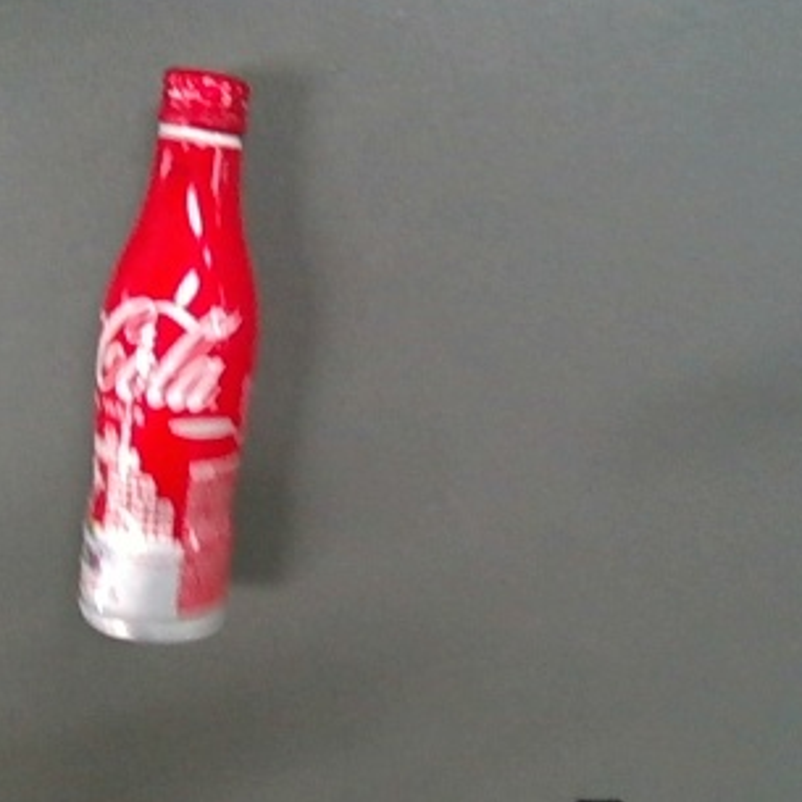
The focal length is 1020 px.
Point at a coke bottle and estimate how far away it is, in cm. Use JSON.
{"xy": [174, 427], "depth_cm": 32.4}
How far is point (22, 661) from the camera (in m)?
0.40
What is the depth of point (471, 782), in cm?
41.8
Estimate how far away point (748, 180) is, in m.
0.35
